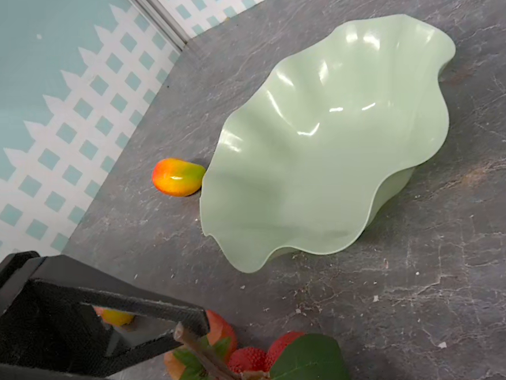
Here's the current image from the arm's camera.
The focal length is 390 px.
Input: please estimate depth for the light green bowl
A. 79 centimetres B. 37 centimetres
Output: B.
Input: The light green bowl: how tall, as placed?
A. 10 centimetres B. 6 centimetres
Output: B.
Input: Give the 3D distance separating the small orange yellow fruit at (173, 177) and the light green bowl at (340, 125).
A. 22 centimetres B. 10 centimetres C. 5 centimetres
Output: A.
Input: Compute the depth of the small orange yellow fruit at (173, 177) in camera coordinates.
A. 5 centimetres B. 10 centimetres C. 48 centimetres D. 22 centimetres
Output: C.
